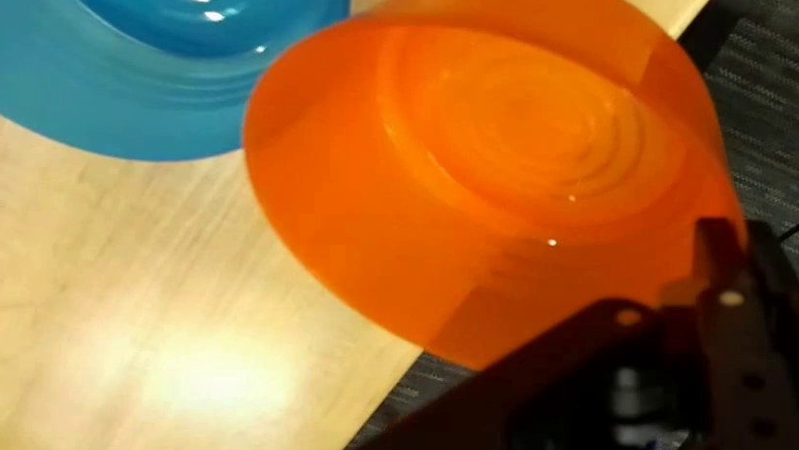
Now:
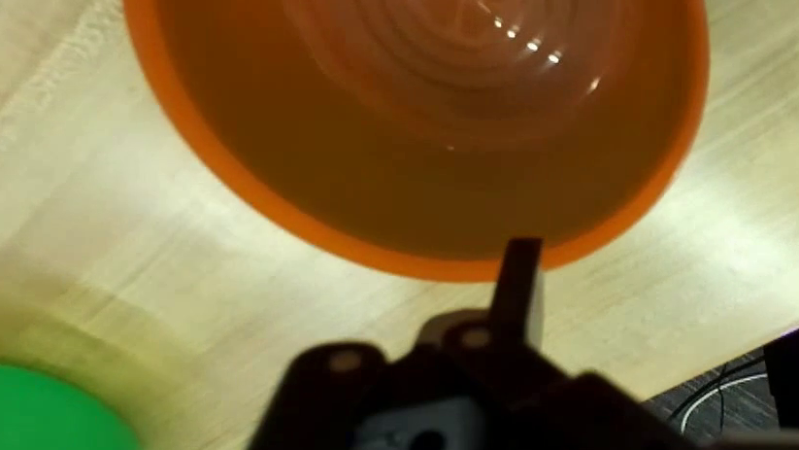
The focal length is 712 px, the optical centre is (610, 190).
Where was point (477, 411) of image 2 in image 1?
on the gripper
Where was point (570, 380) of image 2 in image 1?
on the gripper
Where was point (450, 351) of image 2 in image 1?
on the gripper
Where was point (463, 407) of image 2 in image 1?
on the gripper
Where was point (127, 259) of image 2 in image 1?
out of view
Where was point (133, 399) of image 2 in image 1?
out of view
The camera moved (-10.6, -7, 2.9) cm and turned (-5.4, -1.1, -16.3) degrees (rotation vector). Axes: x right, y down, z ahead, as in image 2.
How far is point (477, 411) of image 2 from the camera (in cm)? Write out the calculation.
Same point in image 1: it moves with the camera, so can't triangulate
Estimated depth ≈ 10.5 cm
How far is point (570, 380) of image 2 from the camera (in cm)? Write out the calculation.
Same point in image 1: it moves with the camera, so can't triangulate
Estimated depth ≈ 9.6 cm
